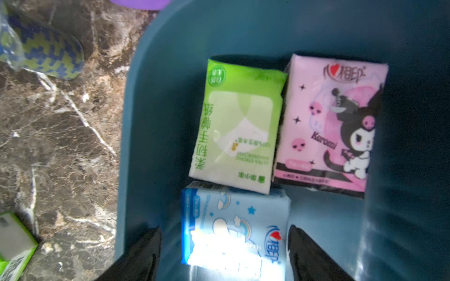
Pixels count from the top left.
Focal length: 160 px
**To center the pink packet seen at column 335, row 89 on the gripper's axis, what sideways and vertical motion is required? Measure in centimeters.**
The gripper should go 6.0 centimeters right and 7.4 centimeters up.

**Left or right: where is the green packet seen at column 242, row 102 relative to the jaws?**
From what I can see, right.

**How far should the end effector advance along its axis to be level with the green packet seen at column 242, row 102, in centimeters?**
About 2.9 centimeters.

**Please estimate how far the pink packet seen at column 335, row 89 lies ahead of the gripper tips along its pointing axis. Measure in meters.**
About 0.026 meters, forward only.

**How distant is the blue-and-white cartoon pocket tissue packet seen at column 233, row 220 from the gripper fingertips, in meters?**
Close to 0.011 meters.

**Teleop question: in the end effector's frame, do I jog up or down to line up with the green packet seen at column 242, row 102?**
The gripper should go up.

